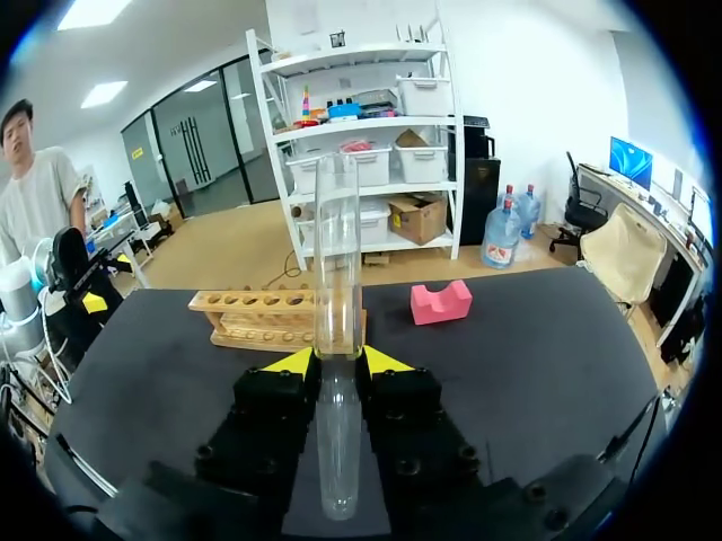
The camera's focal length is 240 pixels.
| range to the surface at (186, 183) (cm) | 320 |
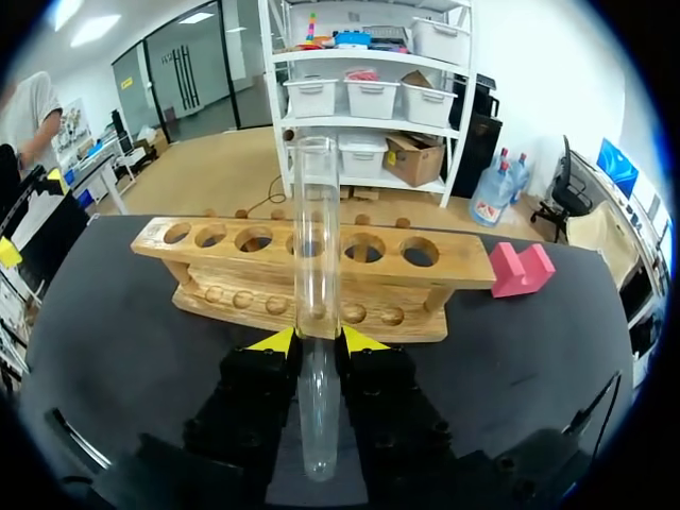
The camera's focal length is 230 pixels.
| range to the surface at (435, 140) (cm) | 125 |
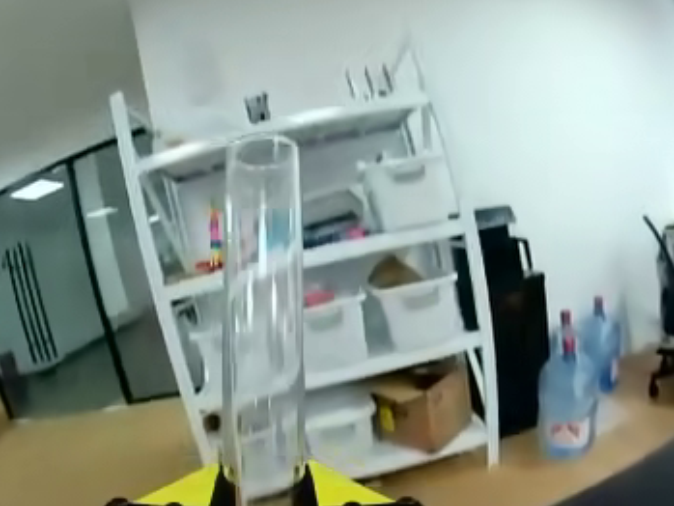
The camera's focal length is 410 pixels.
| range to the surface at (365, 8) (cm) | 178 |
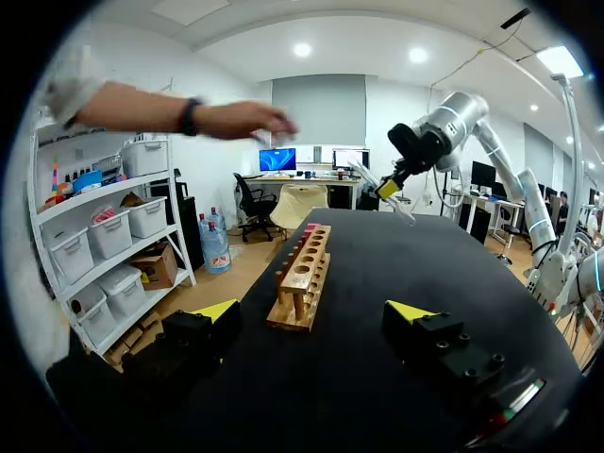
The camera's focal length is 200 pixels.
| range to the surface at (211, 287) (cm) | 151 |
